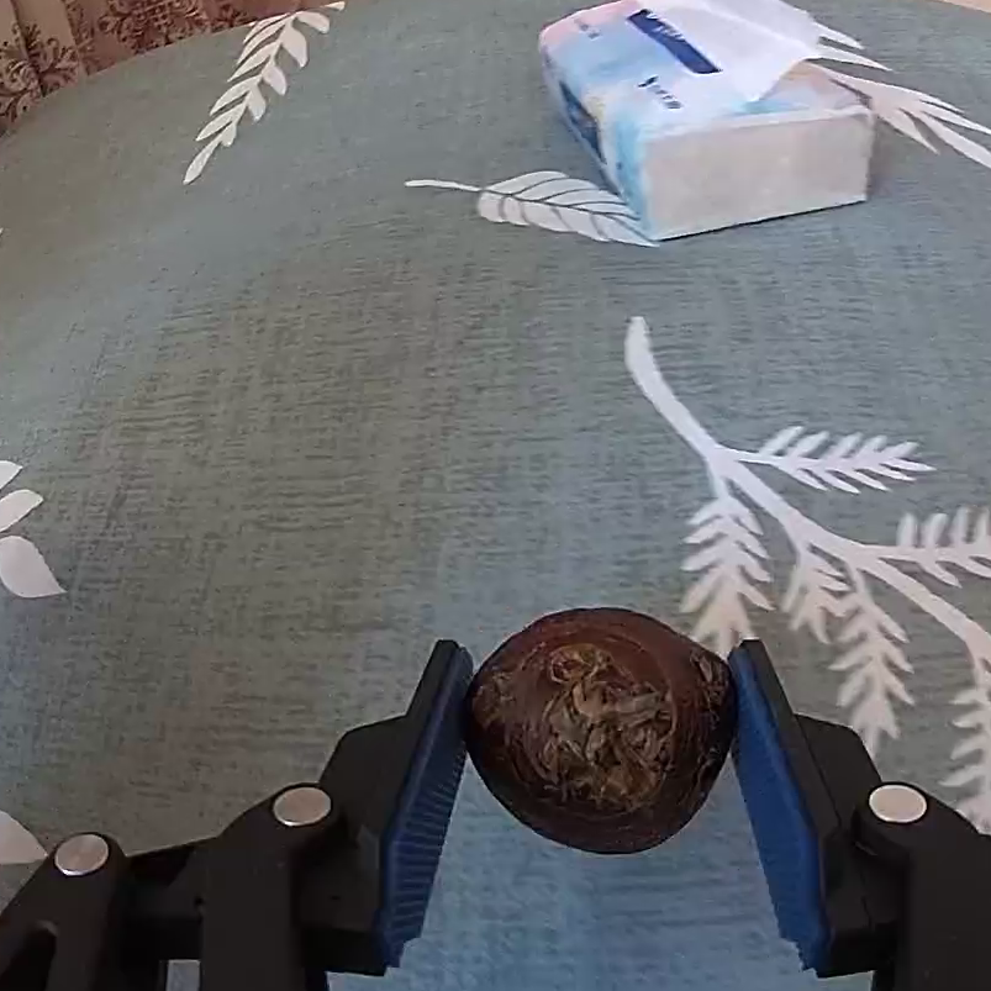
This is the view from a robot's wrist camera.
<question>Compared to 20mm, is the round brown fruit wider? (yes/no)</question>
<answer>Yes</answer>
